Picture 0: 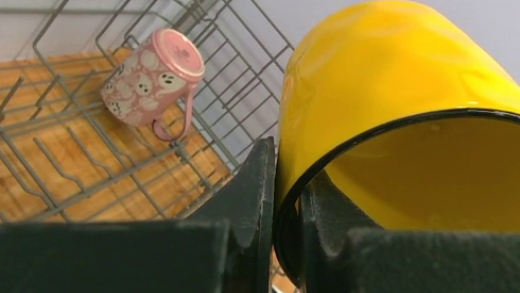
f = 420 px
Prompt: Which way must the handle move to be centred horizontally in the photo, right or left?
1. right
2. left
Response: 1.

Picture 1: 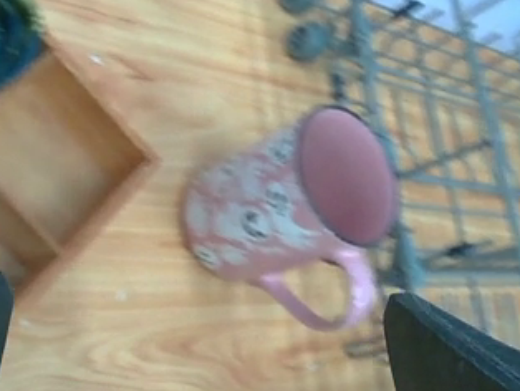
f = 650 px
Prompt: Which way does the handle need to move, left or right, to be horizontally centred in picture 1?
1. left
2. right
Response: 1.

